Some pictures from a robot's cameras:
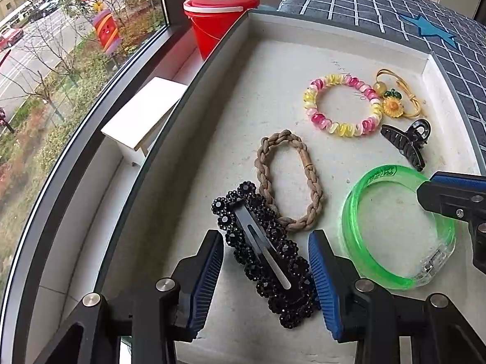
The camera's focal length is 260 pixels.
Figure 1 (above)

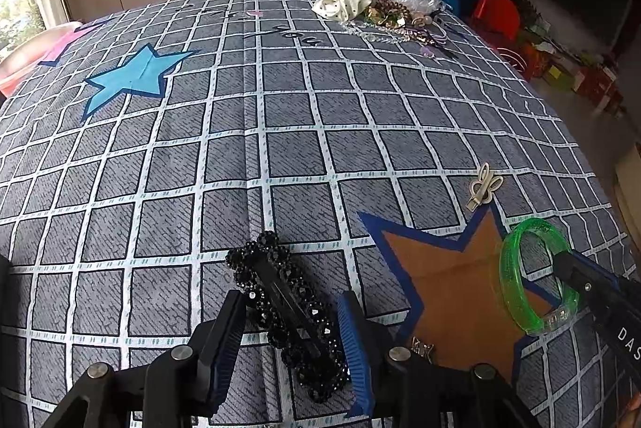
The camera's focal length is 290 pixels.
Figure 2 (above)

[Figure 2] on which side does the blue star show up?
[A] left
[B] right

[A]

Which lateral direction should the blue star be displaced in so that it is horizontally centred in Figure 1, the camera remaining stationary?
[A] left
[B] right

[A]

